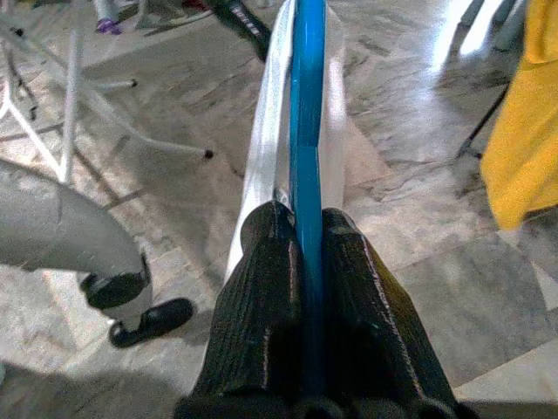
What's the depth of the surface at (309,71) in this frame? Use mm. 88 mm
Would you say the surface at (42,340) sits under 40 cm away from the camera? no
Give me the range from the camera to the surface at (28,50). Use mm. 804 mm
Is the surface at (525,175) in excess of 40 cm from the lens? yes
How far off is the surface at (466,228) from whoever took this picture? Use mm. 961 mm
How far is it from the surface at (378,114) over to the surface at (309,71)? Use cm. 121.1 cm
